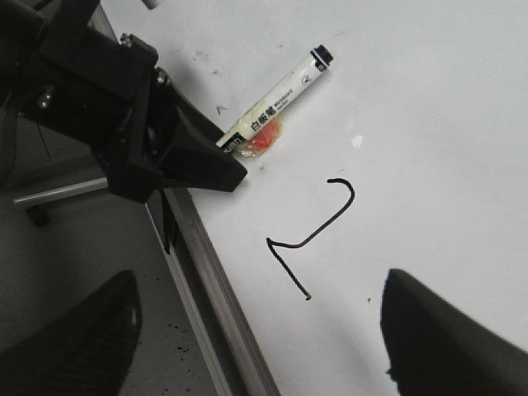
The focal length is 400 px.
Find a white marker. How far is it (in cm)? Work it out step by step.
Location: (307, 72)
Edges: (268, 93), (282, 108)
Apparent size = sqrt((282 - 268)^2 + (108 - 93)^2) = 21 px
Physical size ≈ 1.4 cm
Distance = focal length * physical size / apparent size = 400 * 1.4 / 21 = 26.7 cm
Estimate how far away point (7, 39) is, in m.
0.190
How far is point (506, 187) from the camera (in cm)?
20.5
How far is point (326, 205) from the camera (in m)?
0.259
